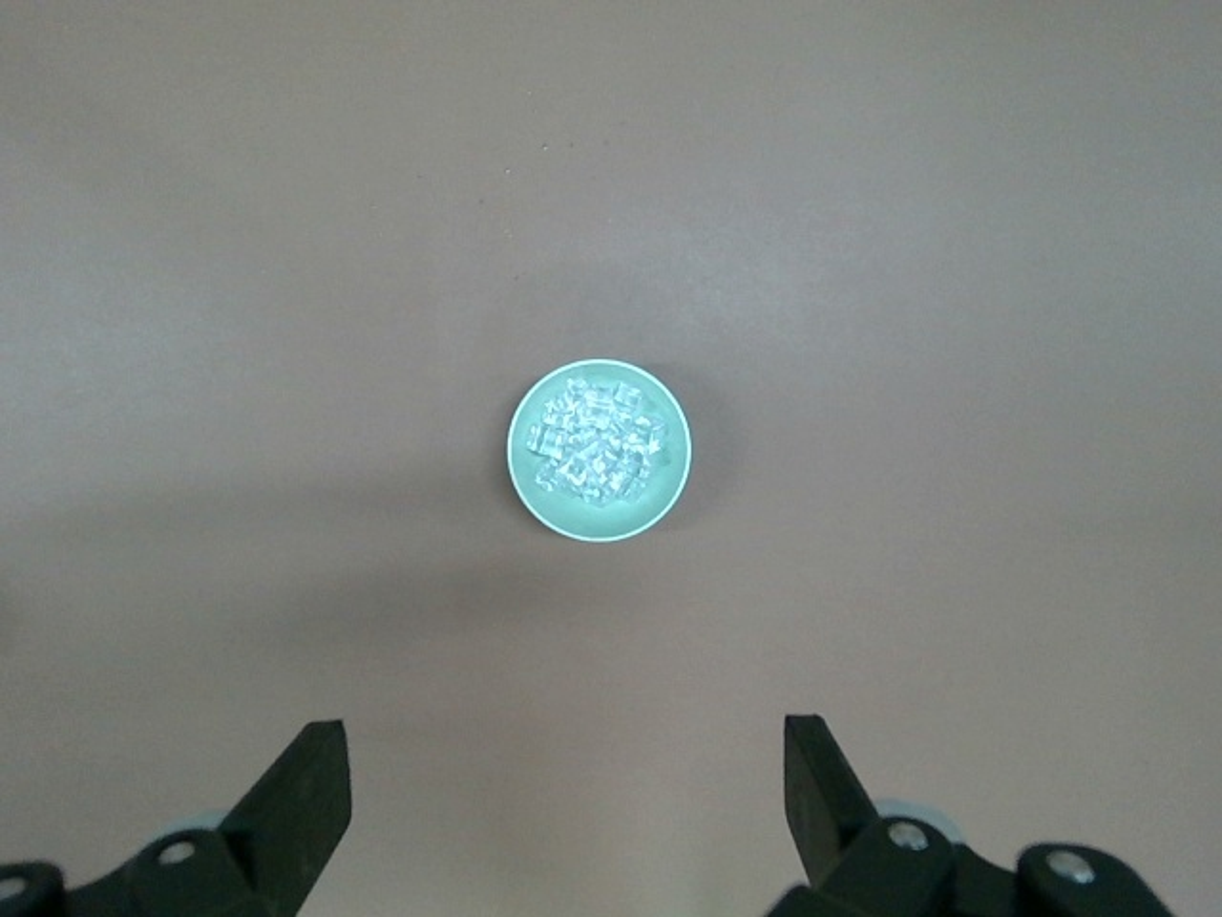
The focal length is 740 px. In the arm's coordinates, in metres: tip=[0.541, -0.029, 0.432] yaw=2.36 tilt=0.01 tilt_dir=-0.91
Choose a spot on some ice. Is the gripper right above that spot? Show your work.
Ice: pixel (596, 444)
Spot straight below the gripper: (599, 477)
Offset right in the picture ≈ -0.002 m
Offset up in the picture ≈ 0.026 m
Picture right, in the arm's axes = (cos(yaw), sin(yaw)) = (cos(2.36), sin(2.36)) = (-0.710, 0.704)
Picture up, in the arm's axes = (-sin(yaw), cos(yaw)) = (-0.704, -0.710)
Move = offset right × picture right + offset up × picture up = -0.002 × (-0.710, 0.704) + 0.026 × (-0.704, -0.710) = (-0.017, -0.020) m
Target = tip + move = (0.541, -0.029) + (-0.017, -0.020) = (0.524, -0.049) m
Length of the move = √((-0.017)² + (-0.020)²) = 0.026 m
Lined up (within 0.02 m)? 0.026 ≥ 0.02, so no
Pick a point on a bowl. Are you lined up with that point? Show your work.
Bowl: pixel (520, 459)
Spot straight below the gripper: (599, 477)
Offset right in the picture ≈ -0.060 m
Offset up in the picture ≈ 0.016 m
Picture right, in the arm's axes = (cos(yaw), sin(yaw)) = (cos(2.36), sin(2.36)) = (-0.710, 0.704)
Picture up, in the arm's axes = (-sin(yaw), cos(yaw)) = (-0.704, -0.710)
Move = offset right × picture right + offset up × picture up = -0.060 × (-0.710, 0.704) + 0.016 × (-0.704, -0.710) = (0.031, -0.054) m
Target = tip + move = (0.541, -0.029) + (0.031, -0.054) = (0.572, -0.083) m
Length of the move = √(0.031² + (-0.054)²) = 0.062 m
Lined up (within 0.02 m)? 0.062 ≥ 0.02, so no
